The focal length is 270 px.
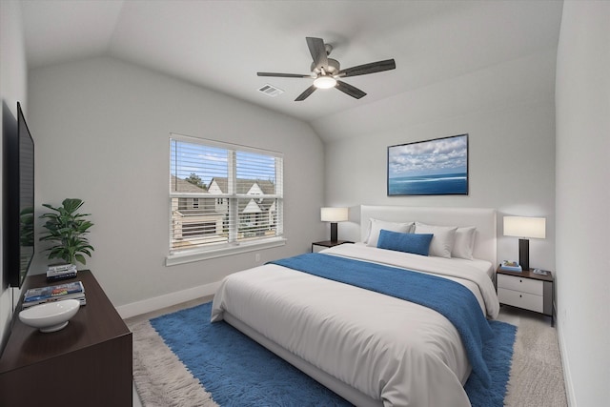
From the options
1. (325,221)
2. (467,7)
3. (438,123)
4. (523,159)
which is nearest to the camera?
(467,7)

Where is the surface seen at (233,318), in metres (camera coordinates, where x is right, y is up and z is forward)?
(-0.71, -1.15, 2.72)

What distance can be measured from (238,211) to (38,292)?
8.47ft

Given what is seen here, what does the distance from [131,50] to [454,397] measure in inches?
153

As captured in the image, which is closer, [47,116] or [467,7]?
[467,7]

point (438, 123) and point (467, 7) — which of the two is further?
point (438, 123)

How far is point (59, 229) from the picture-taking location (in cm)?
249

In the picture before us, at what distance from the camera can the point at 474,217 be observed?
142 inches

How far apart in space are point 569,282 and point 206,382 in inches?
104

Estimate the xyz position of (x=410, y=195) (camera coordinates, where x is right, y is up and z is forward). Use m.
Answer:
(1.67, 0.12, 4.30)

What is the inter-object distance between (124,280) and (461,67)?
4474 mm

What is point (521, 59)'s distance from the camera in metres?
2.87

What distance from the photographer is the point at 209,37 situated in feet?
8.33

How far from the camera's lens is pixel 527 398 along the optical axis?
5.93 feet

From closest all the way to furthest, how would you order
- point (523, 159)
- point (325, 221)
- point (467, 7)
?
point (467, 7), point (523, 159), point (325, 221)

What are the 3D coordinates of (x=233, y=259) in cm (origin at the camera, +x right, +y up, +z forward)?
(-107, -85, 408)

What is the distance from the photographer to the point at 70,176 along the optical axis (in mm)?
2721

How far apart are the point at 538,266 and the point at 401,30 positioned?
10.2 ft

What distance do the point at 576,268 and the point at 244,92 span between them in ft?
12.6

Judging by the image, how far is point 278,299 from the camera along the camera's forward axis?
7.16ft

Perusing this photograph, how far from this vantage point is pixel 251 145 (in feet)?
13.9

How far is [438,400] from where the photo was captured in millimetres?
1377

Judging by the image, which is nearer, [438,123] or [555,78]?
[555,78]
